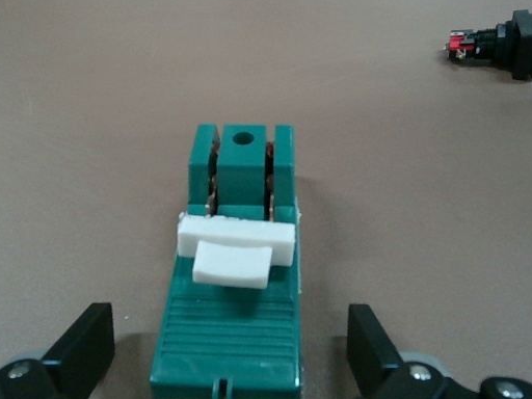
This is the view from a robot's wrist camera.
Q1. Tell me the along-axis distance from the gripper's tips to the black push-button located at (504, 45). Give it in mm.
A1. 142 mm.

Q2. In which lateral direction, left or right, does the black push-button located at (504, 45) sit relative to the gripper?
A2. Right.

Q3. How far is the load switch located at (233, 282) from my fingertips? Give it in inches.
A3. 2.1 in.

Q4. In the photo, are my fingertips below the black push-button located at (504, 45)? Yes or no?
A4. Yes.

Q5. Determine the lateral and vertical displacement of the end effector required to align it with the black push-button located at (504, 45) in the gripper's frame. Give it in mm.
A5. 191 mm to the right, 146 mm up.

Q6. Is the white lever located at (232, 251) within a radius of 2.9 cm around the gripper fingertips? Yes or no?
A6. No.

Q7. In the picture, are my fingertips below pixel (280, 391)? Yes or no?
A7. No.

